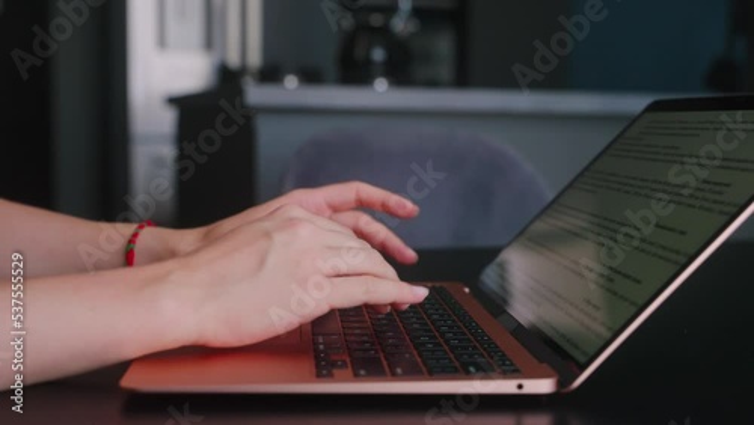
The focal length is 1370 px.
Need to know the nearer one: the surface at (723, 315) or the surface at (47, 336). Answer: surface at (47, 336)
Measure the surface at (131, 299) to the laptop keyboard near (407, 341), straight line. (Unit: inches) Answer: 5.9
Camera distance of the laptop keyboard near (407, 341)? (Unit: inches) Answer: 29.5
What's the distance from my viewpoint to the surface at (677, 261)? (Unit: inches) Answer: 27.6
